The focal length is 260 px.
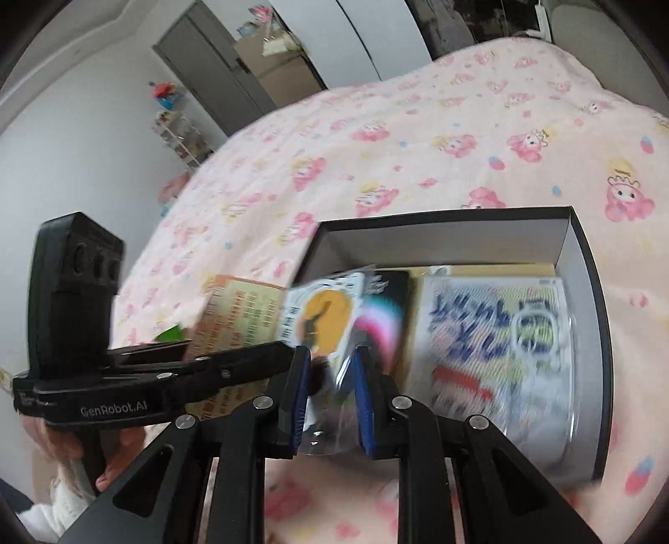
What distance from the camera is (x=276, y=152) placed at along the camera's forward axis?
2.472 ft

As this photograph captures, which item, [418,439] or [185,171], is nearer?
[418,439]

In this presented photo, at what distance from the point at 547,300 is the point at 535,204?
0.145m

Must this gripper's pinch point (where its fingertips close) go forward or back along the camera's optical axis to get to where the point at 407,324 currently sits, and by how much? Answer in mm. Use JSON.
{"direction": "forward", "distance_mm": 127}

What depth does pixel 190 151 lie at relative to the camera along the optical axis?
2.000 meters

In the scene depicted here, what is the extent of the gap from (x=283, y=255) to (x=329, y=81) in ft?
5.443

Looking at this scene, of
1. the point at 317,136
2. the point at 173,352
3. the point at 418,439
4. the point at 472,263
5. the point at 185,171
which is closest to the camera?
the point at 418,439

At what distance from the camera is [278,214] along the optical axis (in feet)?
1.740

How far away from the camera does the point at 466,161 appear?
35.3cm

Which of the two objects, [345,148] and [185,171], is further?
[185,171]

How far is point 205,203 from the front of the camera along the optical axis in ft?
2.665

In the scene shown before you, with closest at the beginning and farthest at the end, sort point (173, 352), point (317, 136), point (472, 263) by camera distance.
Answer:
point (173, 352) < point (472, 263) < point (317, 136)

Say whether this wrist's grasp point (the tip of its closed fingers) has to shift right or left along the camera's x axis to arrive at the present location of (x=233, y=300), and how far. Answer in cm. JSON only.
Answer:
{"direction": "left", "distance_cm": 6.7}

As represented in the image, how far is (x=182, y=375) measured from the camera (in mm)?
93

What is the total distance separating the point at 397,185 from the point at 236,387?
0.403 meters

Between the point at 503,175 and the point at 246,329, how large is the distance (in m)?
0.383

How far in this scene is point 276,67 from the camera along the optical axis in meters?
1.368

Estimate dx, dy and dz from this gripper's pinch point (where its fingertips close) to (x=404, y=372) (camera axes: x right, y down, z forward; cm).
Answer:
(6.8, 4.6, 10.0)

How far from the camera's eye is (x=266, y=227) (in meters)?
0.529

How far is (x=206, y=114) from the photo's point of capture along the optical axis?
214.9cm

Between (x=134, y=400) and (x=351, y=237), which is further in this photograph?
(x=351, y=237)

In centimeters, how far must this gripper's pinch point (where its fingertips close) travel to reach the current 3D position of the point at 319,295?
3.8

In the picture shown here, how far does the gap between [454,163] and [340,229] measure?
0.252 metres

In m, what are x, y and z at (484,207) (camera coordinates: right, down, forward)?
(0.207, -0.106, 0.294)

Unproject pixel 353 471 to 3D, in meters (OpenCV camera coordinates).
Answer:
(0.019, 0.160, 0.180)

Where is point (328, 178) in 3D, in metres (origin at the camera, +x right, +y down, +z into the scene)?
(-0.006, -0.223, 0.504)

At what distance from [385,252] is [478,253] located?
0.375 feet
